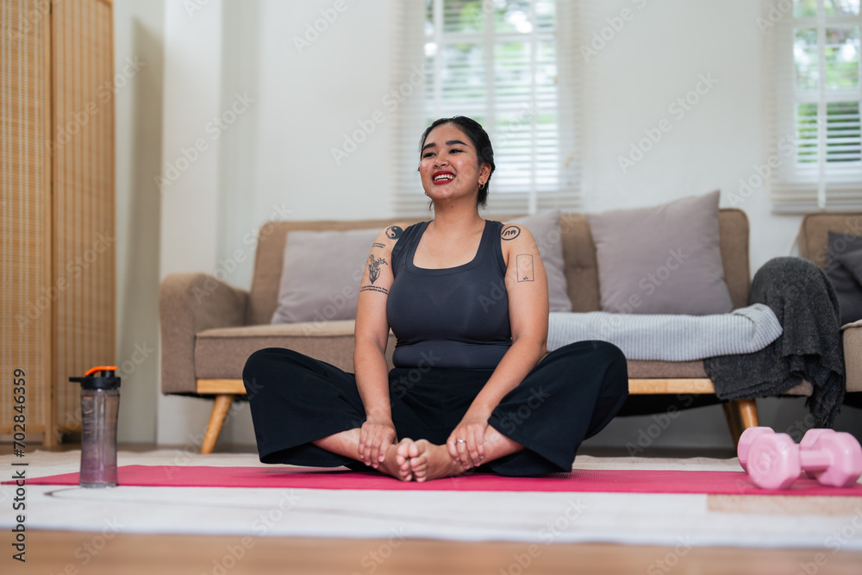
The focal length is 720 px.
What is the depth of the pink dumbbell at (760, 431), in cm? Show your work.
Edges: (747, 428), (833, 432)
Physical size ≈ 18.9 cm
Size in the image = √((833 − 747)² + (432 − 428)²) = 86 px
Depth = focal length × physical size / size in the image = 720 × 18.9 / 86 = 158.2 cm
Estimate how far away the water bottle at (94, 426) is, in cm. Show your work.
Edges: (94, 366), (106, 486)
Physical size ≈ 22.5 cm
Size in the image = √((106 − 94)² + (486 − 366)²) = 121 px
Depth = focal length × physical size / size in the image = 720 × 22.5 / 121 = 133.9 cm
